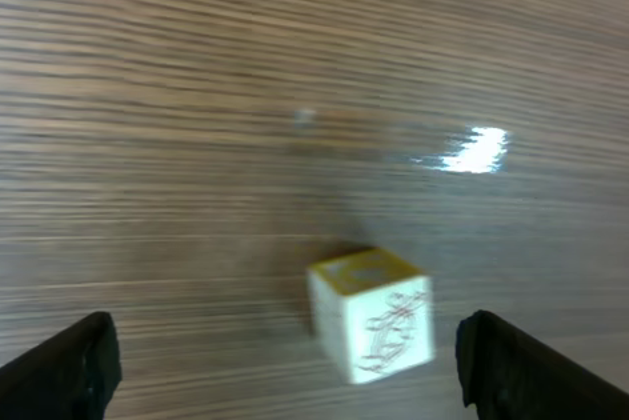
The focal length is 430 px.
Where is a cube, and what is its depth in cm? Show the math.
Pixel: (369, 288)
Edges: (359, 253), (389, 374)
Size in the image = sqrt((389 - 359)^2 + (374 - 253)^2) = 125 px
Physical size: about 4.0 cm
Distance from the camera = focal length * physical size / size in the image = 430 * 4.0 / 125 = 13.8 cm
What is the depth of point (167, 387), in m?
0.14
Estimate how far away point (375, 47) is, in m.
0.15
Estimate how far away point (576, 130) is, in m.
0.19
